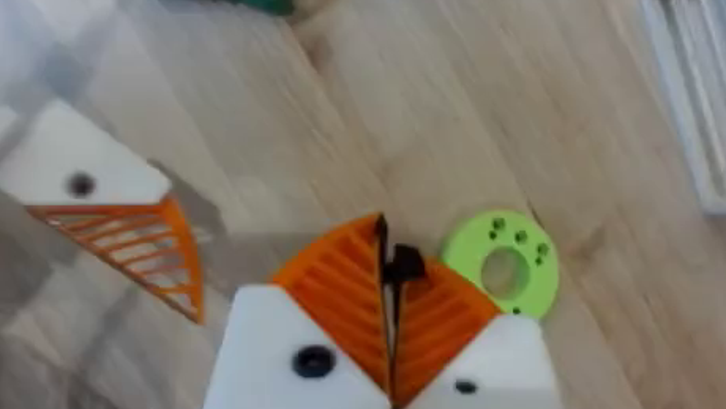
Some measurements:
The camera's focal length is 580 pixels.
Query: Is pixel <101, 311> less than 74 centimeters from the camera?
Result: yes
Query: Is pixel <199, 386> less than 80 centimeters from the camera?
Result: yes
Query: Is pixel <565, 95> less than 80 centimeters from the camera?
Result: yes
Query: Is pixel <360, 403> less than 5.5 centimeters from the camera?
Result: no
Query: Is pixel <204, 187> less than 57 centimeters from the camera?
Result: yes
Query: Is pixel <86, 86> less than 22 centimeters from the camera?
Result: no
